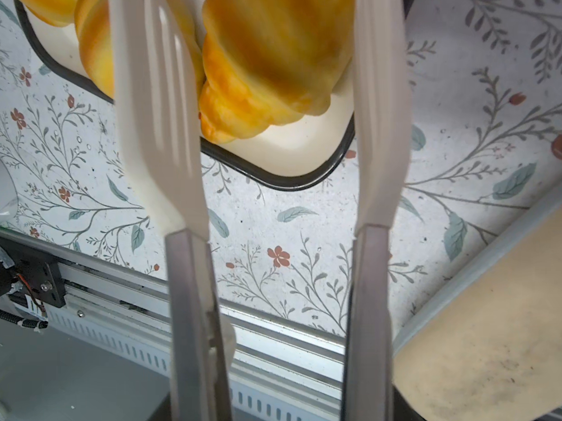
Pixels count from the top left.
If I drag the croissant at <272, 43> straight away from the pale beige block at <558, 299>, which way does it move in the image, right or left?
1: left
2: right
1
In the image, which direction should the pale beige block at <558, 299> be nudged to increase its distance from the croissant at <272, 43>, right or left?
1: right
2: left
1
